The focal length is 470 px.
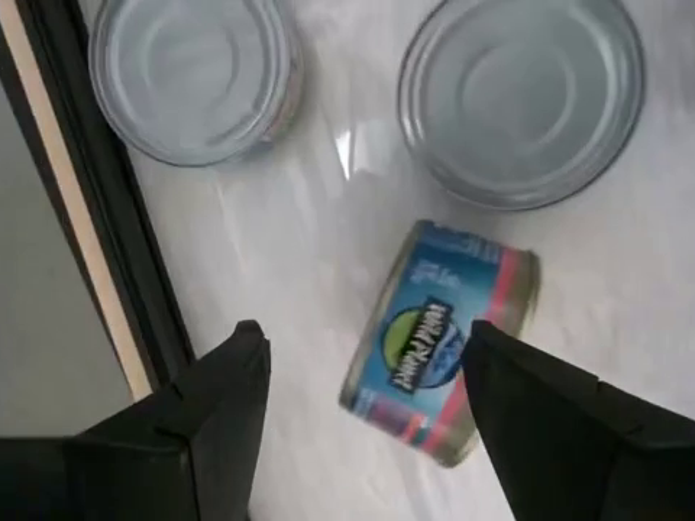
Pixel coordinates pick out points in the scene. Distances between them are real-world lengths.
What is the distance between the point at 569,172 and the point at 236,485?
0.155 meters

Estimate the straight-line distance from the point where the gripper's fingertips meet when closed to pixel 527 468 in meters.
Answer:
0.043

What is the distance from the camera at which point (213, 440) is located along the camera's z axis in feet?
0.216

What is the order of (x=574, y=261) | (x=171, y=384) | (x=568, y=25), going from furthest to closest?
1. (x=574, y=261)
2. (x=568, y=25)
3. (x=171, y=384)

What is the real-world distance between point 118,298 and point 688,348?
265 mm

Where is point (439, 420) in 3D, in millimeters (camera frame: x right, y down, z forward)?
(29, 51, 151)

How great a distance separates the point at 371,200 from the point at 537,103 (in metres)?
0.079

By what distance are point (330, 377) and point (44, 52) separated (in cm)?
20.7

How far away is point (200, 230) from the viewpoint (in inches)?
9.13

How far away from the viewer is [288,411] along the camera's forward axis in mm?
241

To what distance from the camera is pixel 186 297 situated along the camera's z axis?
23.8 centimetres

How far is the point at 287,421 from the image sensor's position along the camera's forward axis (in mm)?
242

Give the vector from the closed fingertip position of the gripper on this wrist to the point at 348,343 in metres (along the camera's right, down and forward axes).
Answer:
(-0.004, 0.021, 0.122)

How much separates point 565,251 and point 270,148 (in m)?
0.142

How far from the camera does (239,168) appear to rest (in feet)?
0.736

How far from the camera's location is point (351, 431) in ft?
0.784

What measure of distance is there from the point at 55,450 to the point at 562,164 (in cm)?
18.0

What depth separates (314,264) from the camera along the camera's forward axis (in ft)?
0.745

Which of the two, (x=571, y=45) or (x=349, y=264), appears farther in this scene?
(x=349, y=264)

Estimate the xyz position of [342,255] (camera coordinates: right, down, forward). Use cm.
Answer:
(-0.3, -0.2, 22.5)

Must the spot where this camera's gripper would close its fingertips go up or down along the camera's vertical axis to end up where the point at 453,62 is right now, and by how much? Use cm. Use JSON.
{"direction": "up", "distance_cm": 9.3}

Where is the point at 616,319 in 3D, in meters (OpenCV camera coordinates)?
(0.119, 0.026, 0.213)

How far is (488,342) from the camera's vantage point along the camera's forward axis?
93 millimetres

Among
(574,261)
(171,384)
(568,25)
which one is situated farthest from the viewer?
(574,261)

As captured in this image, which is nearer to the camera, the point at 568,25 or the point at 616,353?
the point at 568,25

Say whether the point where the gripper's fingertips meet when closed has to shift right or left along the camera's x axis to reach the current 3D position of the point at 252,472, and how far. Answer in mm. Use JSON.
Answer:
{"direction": "left", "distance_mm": 22}
